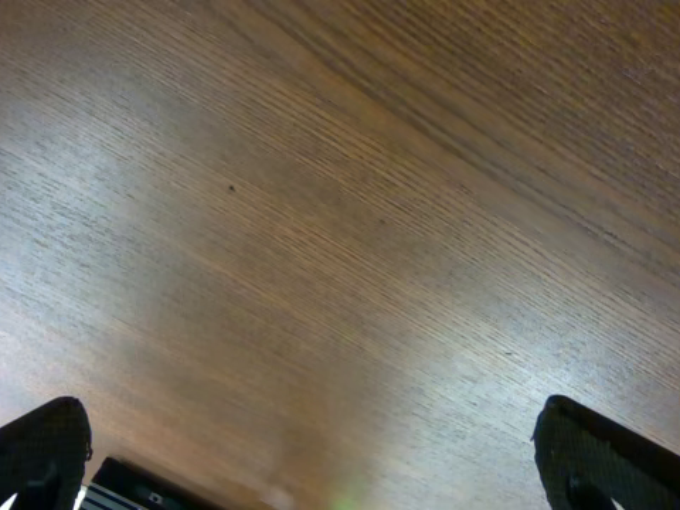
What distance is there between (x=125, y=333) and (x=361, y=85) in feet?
0.637

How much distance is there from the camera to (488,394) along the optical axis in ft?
0.777

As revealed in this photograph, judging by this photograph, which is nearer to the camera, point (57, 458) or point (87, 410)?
point (57, 458)

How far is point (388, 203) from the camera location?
0.190m

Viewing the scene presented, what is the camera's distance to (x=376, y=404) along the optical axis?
10.05 inches

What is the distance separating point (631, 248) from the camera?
0.184 metres

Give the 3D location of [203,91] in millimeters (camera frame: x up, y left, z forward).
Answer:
(64, 54, 179)

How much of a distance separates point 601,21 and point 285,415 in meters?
0.241

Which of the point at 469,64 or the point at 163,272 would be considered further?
the point at 163,272

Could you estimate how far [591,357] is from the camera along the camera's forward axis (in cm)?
21.4

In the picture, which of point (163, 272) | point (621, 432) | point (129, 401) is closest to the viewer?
point (621, 432)

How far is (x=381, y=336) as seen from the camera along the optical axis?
229mm

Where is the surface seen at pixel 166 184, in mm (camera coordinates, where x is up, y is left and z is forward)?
(32, 78, 204)

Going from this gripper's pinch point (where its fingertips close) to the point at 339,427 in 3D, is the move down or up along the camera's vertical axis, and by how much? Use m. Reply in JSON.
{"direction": "down", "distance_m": 0.068}

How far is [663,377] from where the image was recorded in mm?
213

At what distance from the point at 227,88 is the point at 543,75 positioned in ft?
0.373

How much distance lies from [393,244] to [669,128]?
0.343 ft

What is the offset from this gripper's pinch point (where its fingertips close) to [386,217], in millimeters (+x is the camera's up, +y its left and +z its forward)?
(50, -25, 99)

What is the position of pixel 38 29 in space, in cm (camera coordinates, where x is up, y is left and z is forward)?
(9.0, 12.0, 17.6)

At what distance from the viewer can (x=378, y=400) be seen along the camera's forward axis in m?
0.253

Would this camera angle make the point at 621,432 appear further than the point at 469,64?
No

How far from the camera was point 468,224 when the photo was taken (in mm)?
190

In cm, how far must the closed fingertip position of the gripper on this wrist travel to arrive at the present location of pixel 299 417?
18.9

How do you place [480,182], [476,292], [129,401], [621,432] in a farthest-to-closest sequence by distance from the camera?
1. [129,401]
2. [476,292]
3. [480,182]
4. [621,432]

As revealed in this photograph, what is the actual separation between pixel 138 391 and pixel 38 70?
19.4 centimetres

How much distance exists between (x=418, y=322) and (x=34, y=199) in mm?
198

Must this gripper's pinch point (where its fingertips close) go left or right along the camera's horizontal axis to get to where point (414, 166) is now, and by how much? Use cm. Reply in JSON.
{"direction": "right", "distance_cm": 3.4}
